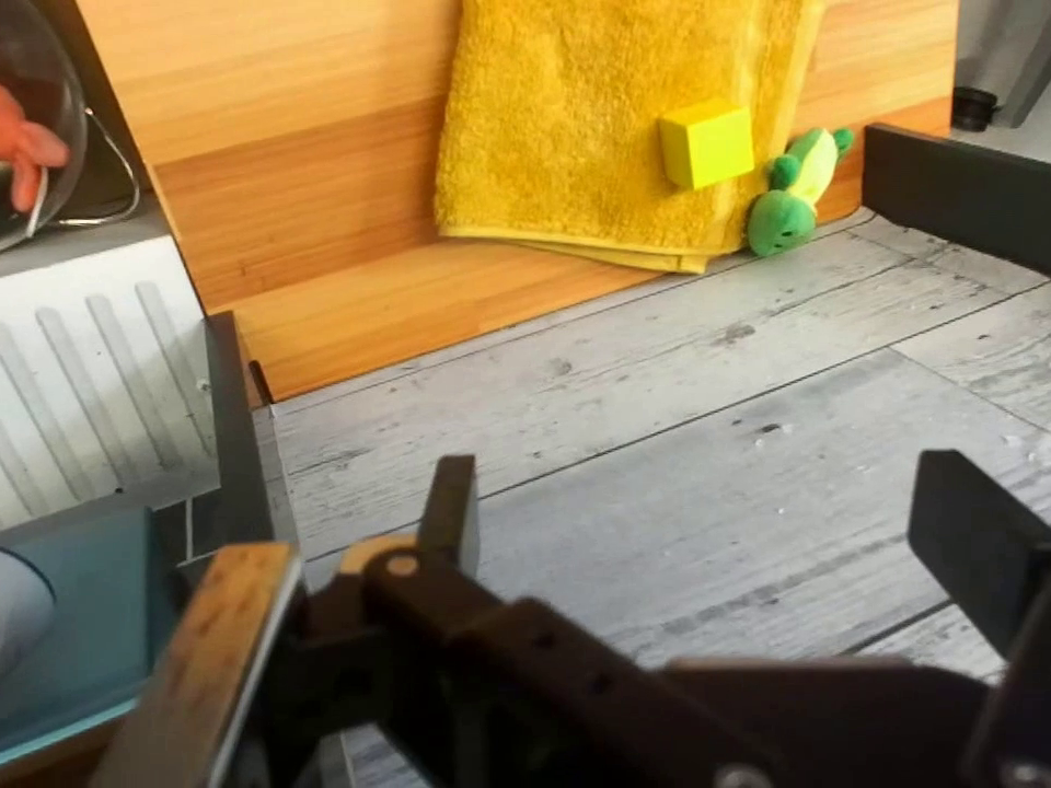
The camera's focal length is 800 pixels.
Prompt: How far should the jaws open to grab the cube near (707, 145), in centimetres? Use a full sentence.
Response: In reality, the cube near (707, 145) is 4.1 cm wide.

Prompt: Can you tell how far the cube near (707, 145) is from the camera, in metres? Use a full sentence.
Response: From where the picture was taken, the cube near (707, 145) is about 0.349 m away.

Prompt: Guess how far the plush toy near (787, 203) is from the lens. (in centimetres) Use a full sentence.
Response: The depth of the plush toy near (787, 203) is 38.6 cm.

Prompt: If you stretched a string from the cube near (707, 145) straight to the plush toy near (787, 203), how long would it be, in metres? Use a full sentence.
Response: The distance separating the cube near (707, 145) and the plush toy near (787, 203) is roughly 0.060 m.

